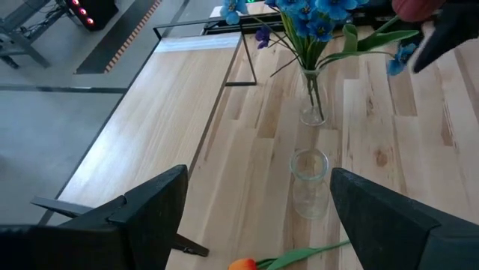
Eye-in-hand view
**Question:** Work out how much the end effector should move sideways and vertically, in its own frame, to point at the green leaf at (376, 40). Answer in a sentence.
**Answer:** It's 0.178 m right and 0.067 m up.

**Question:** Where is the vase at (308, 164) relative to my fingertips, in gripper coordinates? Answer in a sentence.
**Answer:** It's 0.077 m right, 0.085 m down and 0.186 m forward in the gripper's frame.

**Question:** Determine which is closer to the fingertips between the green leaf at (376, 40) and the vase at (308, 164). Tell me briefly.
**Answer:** Looks like the vase.

